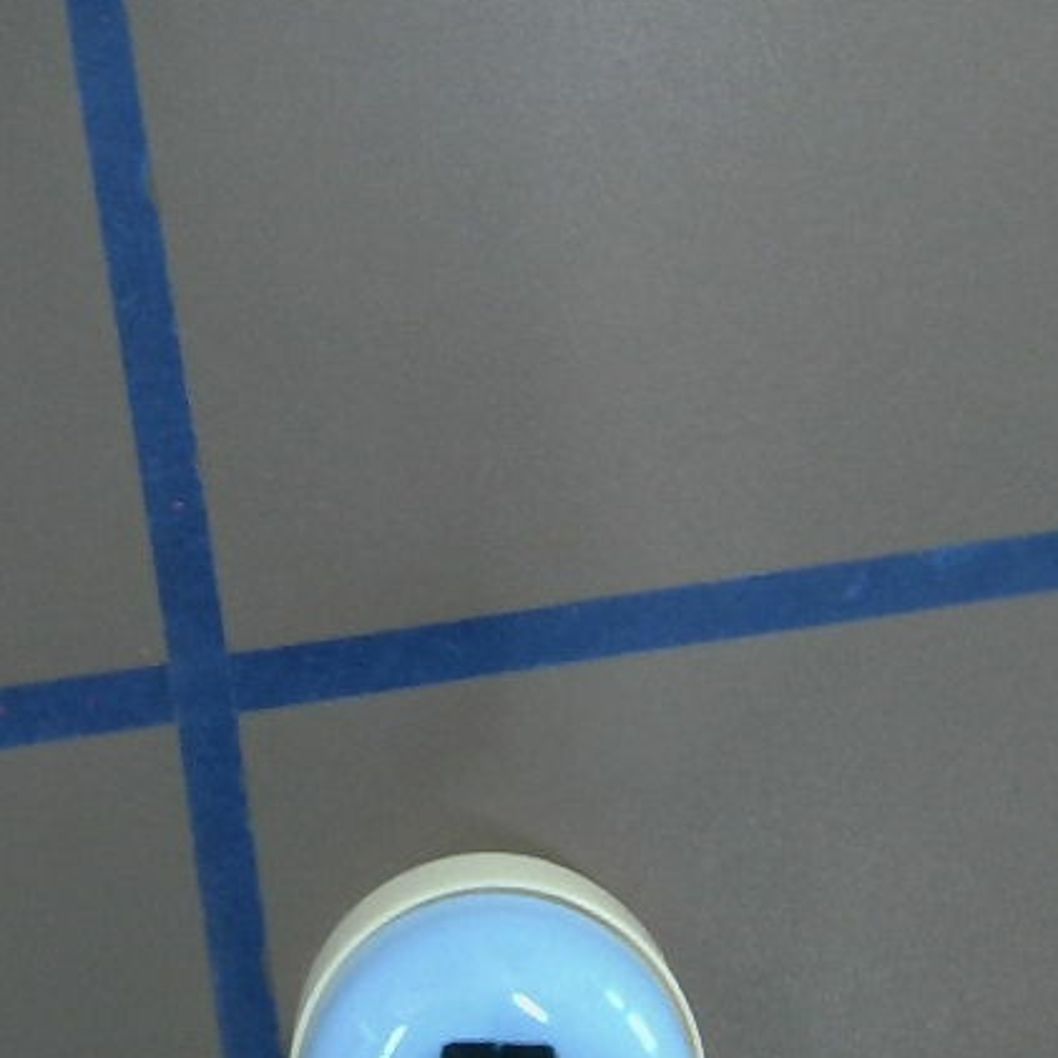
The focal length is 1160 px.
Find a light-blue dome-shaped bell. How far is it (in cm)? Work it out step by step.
Position in the image: (486, 968)
Edges: (312, 971), (667, 971)
Span in the image = 667 - 312 = 355 px
Actual span ≈ 5.4 cm
Distance from the camera = focal length * actual span / span in the image = 1160 * 5.4 / 355 = 17.6 cm
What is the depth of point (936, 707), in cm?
19.2
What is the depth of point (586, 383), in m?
0.19
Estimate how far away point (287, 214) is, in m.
0.19
